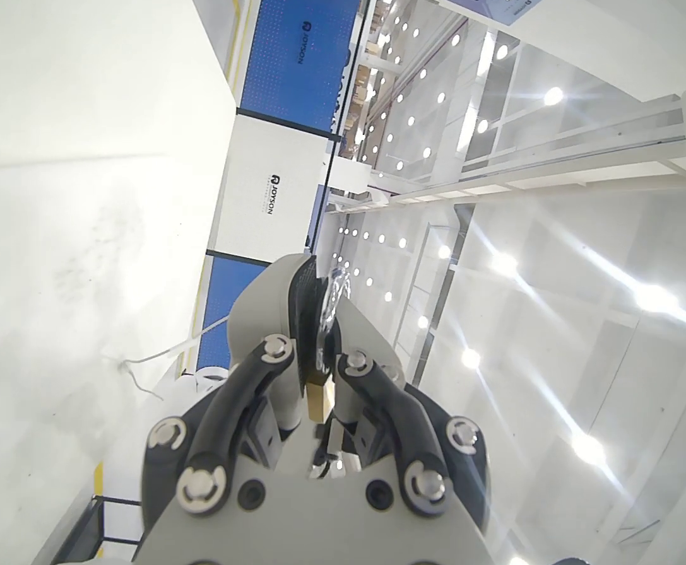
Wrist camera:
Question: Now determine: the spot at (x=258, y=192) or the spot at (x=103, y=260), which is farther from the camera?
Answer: spot at (x=258, y=192)

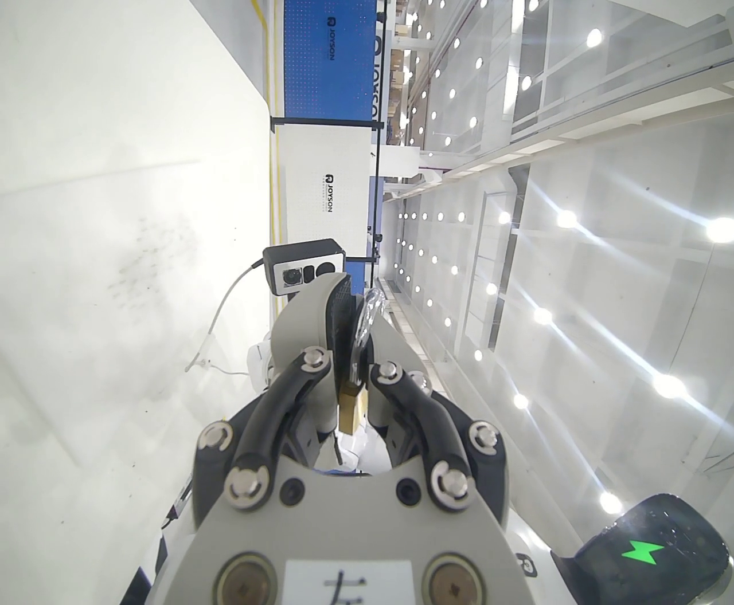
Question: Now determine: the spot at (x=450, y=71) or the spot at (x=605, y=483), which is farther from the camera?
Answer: spot at (x=450, y=71)

